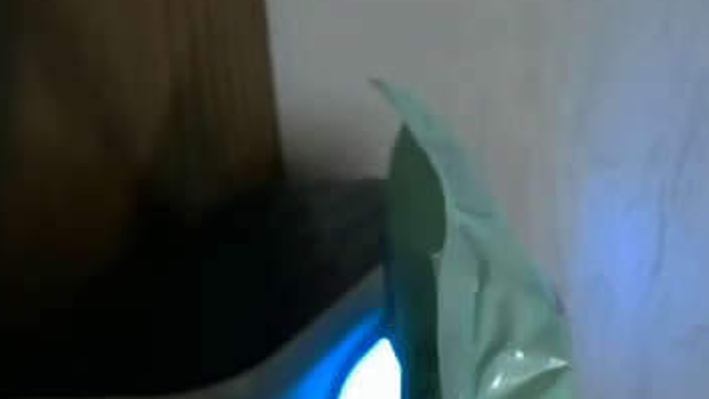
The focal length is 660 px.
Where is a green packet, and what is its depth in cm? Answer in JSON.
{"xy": [474, 305], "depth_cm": 8.7}
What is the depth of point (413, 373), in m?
0.09
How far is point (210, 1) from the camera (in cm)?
18.8
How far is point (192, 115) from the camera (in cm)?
18.7
